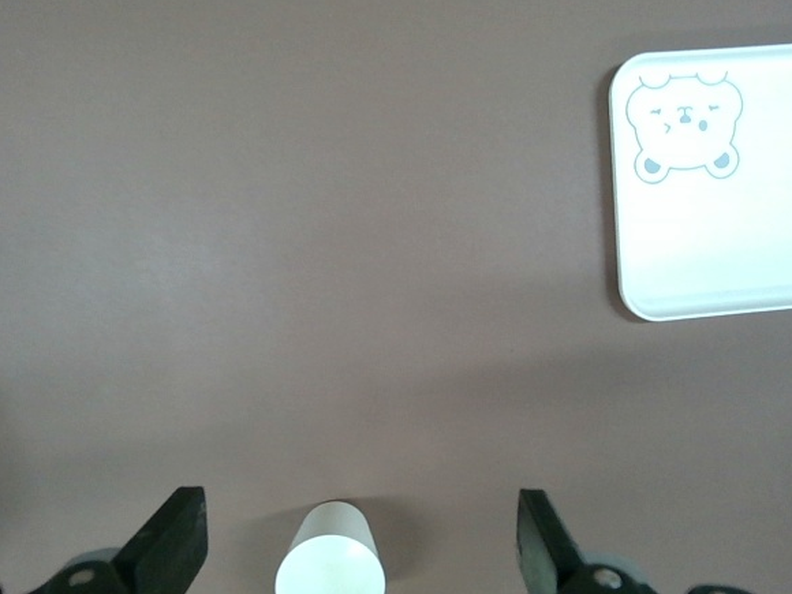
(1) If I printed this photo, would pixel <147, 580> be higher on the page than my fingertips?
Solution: no
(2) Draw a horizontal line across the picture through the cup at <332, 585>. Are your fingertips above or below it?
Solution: above
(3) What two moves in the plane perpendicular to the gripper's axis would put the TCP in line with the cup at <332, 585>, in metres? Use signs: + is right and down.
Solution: (-0.03, 0.15)
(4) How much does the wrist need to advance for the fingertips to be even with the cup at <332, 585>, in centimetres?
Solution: 20
